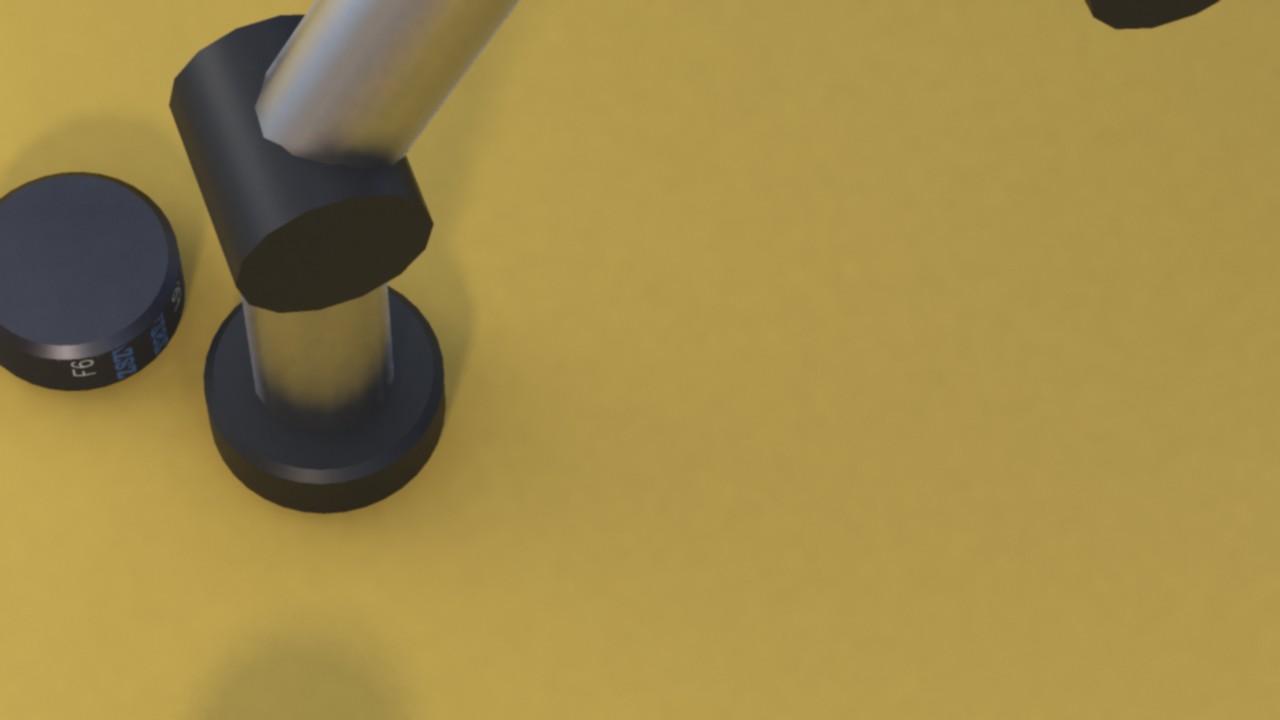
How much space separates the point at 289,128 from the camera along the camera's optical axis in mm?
1151

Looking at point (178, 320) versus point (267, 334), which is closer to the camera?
point (267, 334)

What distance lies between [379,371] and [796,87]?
0.245m

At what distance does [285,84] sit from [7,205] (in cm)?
25.3

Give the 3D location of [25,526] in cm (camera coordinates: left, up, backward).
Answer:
(23.9, -6.5, -133.6)

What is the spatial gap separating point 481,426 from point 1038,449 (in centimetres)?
22.2

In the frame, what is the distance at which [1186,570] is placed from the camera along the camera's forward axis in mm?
1342

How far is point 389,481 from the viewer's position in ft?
4.367

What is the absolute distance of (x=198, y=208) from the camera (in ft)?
4.607

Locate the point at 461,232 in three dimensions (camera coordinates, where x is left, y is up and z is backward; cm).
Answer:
(7.3, 5.2, -140.3)

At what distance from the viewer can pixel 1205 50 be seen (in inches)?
57.26

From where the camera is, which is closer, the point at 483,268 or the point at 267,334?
the point at 267,334

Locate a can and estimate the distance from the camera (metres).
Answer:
(85, 281), 1.347 metres

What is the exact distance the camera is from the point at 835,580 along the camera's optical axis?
4.382 ft

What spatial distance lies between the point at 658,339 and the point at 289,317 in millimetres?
197

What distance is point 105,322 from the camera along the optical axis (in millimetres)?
1339

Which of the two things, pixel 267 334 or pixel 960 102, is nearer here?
pixel 267 334

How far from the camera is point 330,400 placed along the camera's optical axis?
1.295m
